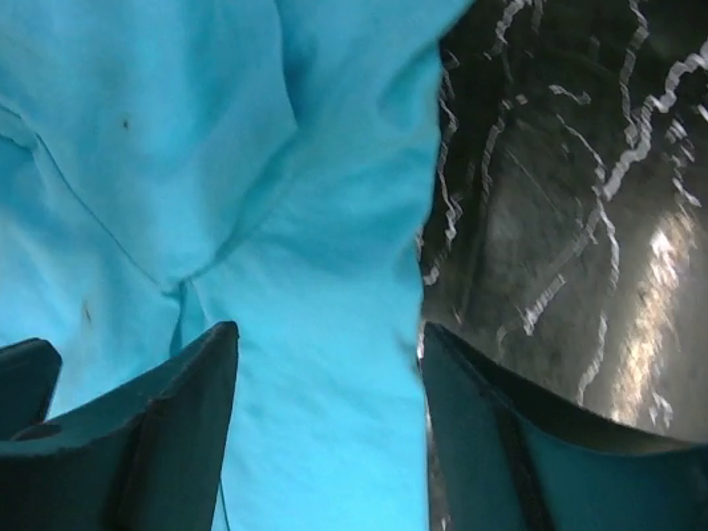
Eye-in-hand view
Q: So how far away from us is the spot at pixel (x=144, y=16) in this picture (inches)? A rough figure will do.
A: 7
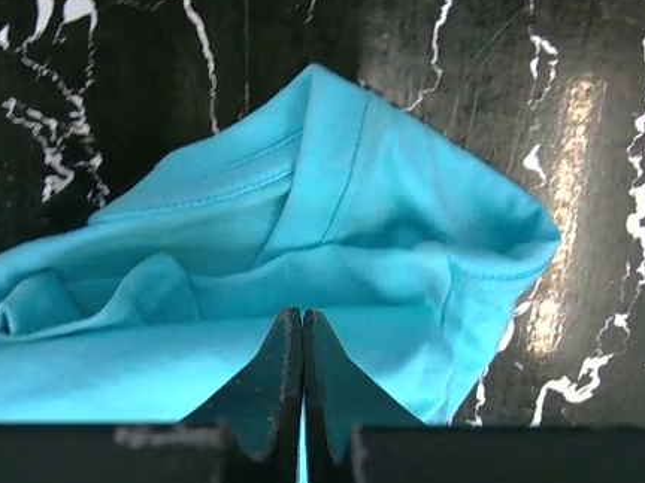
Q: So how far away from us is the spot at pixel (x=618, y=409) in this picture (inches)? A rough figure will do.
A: 9
